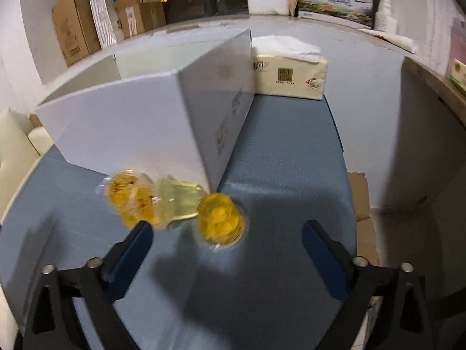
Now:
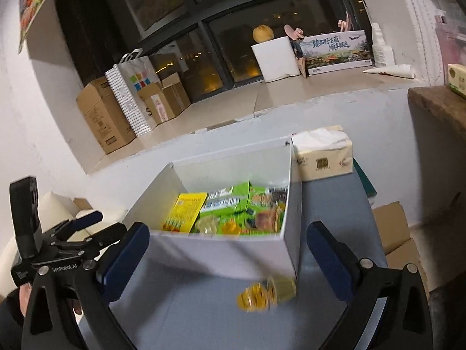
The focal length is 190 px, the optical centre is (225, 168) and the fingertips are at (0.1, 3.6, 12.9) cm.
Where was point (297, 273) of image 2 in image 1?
[216, 188]
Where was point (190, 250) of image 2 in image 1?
[78, 120]
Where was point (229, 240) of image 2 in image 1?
[111, 85]
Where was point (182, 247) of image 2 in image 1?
[69, 114]
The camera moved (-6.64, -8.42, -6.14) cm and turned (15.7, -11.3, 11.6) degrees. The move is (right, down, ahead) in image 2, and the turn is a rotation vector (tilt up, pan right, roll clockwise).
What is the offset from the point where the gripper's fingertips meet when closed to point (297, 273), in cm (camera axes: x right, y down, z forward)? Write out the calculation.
Match in image 1: (216, 188)
Lens distortion: too large to triangulate
Estimated depth ≈ 22.4 cm
Right of the camera ≈ 10.1 cm
Down from the camera ≈ 14.6 cm
From the fingertips = (right, down, depth) − fingertips = (10.1, 14.6, 22.4) − (0.1, 3.6, 12.9) = (10.0, 11.0, 9.5) cm
Between the fingers? no
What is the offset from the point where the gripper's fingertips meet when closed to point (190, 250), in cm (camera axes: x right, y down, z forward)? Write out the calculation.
Match in image 1: (78, 120)
Lens distortion: too large to triangulate
Estimated depth ≈ 23.3 cm
Right of the camera ≈ -4.7 cm
Down from the camera ≈ 10.8 cm
From the fingertips = (right, down, depth) − fingertips = (-4.7, 10.8, 23.3) − (0.1, 3.6, 12.9) = (-4.8, 7.2, 10.4) cm
Between the fingers? no
